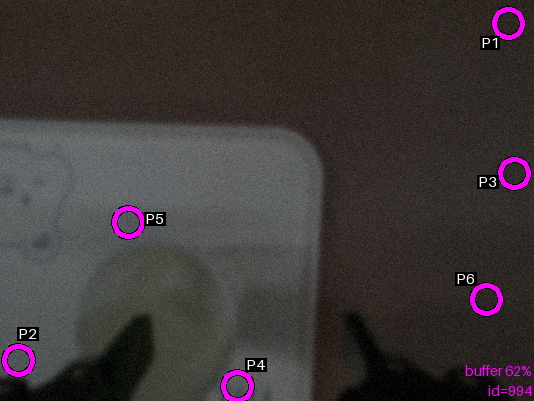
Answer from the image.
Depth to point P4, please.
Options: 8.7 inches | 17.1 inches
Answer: 8.7 inches
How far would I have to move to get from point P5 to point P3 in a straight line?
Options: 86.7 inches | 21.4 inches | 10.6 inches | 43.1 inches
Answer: 10.6 inches
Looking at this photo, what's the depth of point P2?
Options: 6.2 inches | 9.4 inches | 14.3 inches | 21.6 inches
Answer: 9.4 inches
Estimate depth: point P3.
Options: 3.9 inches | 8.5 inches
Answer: 8.5 inches
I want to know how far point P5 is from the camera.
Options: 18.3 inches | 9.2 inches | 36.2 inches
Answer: 9.2 inches
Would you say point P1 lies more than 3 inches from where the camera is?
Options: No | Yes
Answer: Yes
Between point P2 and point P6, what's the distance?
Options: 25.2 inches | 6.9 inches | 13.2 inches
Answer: 13.2 inches
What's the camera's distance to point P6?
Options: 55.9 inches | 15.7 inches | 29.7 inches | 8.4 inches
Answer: 8.4 inches
